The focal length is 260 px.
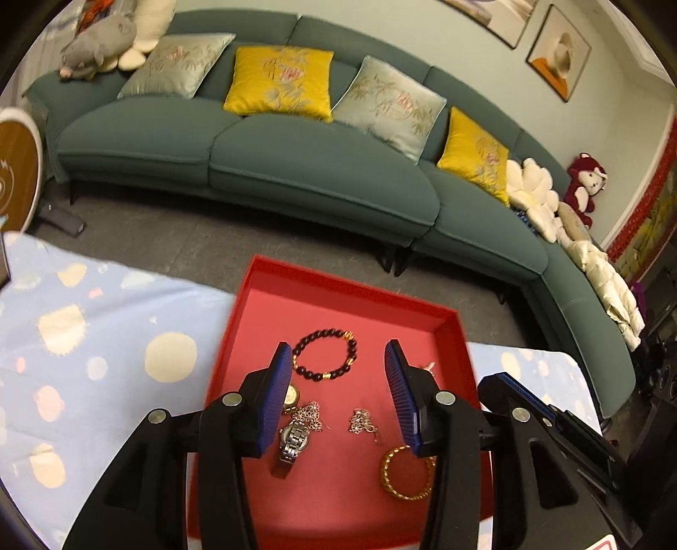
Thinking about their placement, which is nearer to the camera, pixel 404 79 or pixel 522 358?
pixel 522 358

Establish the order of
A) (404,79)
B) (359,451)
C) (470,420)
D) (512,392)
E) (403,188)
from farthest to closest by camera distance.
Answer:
(404,79)
(403,188)
(359,451)
(512,392)
(470,420)

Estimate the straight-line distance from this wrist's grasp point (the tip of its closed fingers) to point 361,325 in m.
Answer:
0.166

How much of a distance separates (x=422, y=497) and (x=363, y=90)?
1214 millimetres

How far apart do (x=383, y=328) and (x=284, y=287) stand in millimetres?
123

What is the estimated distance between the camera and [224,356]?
0.182m

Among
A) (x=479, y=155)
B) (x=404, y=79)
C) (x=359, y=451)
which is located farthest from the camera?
(x=479, y=155)

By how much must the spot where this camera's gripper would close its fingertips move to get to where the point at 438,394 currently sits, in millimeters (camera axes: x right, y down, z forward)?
(34, 3, -50)

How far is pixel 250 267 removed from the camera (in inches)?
9.18

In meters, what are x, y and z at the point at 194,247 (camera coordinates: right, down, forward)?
(-0.490, -0.125, 0.779)

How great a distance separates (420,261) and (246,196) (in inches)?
32.33

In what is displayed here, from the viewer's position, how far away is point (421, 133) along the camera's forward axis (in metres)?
0.933

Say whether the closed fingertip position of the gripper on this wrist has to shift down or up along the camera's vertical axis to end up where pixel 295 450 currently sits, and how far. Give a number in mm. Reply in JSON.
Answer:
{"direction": "down", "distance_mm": 86}

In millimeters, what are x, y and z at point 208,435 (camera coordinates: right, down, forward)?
(-39, 44, 61)

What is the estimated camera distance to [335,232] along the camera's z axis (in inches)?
43.10

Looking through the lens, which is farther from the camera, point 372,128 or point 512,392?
point 372,128

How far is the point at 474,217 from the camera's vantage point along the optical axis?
2.665 feet

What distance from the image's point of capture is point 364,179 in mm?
695

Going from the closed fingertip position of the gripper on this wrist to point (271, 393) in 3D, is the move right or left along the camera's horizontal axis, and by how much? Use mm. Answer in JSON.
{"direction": "left", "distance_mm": 25}

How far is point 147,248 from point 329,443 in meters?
0.849

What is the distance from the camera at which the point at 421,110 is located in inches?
35.16

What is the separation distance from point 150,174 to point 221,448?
0.831 meters

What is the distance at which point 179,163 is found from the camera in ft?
1.876

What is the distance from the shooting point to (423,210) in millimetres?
760

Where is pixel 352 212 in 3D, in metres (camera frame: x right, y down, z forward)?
(0.037, -0.206, 0.734)

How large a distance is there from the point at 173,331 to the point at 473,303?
120.9 centimetres

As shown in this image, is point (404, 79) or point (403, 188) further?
point (404, 79)
